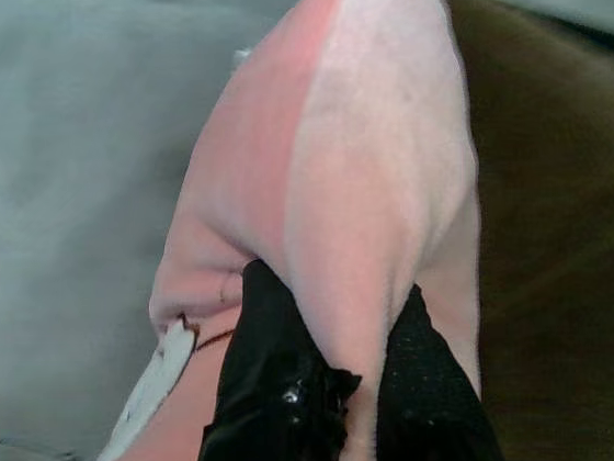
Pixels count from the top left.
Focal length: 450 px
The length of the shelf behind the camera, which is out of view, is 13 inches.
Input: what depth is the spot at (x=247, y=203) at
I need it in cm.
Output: 8.1 centimetres.
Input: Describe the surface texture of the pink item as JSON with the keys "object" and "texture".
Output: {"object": "pink item", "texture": "soft and plush"}
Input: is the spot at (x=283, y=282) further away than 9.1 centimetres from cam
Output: No.
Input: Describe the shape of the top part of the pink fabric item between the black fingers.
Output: It is a rounded, bulging shape that narrows toward the black fingers.
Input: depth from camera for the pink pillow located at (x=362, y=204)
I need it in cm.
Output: 6.5 centimetres.
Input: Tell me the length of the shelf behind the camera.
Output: The shelf behind the camera is 13 inches long.
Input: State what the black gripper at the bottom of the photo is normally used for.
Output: It is normally used for grasping and holding objects.
